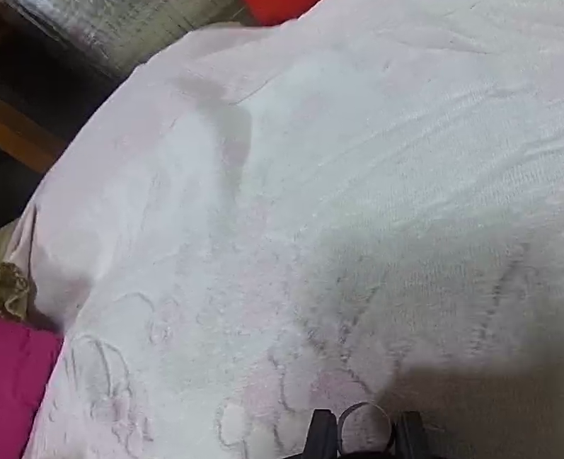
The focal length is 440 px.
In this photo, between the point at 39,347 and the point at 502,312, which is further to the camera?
the point at 39,347

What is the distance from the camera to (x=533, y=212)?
121mm

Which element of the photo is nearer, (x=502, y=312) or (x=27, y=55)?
(x=502, y=312)

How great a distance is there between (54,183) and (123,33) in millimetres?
437

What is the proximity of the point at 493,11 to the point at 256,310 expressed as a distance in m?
0.202

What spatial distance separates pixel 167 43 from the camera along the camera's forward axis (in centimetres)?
85.0

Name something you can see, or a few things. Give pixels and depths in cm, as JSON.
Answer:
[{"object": "white bedspread", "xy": [495, 164], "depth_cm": 14.2}]

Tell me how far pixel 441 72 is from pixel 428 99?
0.020 m

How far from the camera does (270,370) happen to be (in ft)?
0.558

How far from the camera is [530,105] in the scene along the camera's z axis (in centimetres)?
14.6

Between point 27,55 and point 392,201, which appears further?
point 27,55

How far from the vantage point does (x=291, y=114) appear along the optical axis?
0.287m

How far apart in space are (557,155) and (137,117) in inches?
16.52

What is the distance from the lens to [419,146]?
17.7cm

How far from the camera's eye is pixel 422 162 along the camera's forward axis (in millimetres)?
171

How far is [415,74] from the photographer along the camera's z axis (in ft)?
0.696

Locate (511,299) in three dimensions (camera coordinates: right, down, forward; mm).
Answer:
(65, 19, 111)

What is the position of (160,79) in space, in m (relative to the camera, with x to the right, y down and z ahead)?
(-0.138, -0.168, 0.453)
